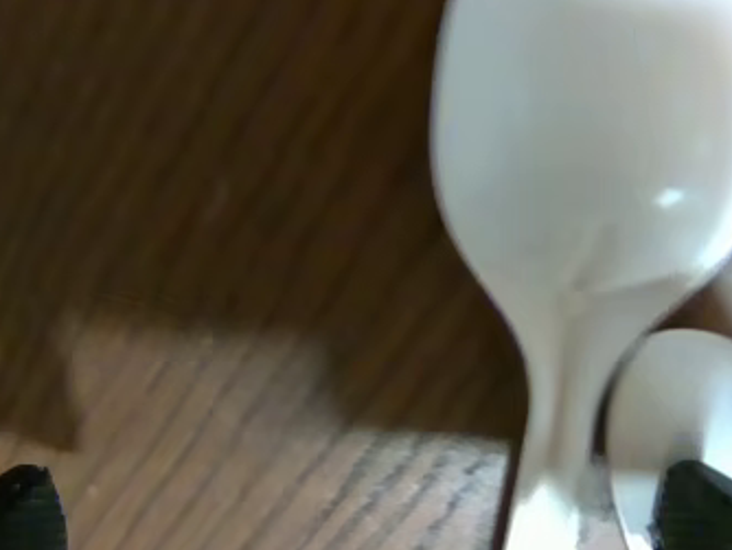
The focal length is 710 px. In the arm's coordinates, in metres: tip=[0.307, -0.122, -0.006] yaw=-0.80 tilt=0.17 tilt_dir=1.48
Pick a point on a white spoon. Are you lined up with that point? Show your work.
White spoon: at (619, 58)
Going straight down, the gripper lands at: (352, 482)
Offset right in the picture ≈ 0.030 m
Offset up in the picture ≈ 0.059 m
Picture right, in the arm's axes = (cos(yaw), sin(yaw)) = (cos(-0.80), sin(-0.80)) = (0.697, -0.717)
Picture up, in the arm's axes = (-sin(yaw), cos(yaw)) = (0.717, 0.697)
Move = offset right * picture right + offset up * picture up = 0.030 * (0.697, -0.717) + 0.059 * (0.717, 0.697) = (0.063, 0.020) m
Goal = tip + move = (0.307, -0.122) + (0.063, 0.020) = (0.370, -0.102) m
Length of the move = sqrt(0.063^2 + 0.020^2) = 0.066 m
Lined up (within 0.02 m)? 0.066 >= 0.02, so no
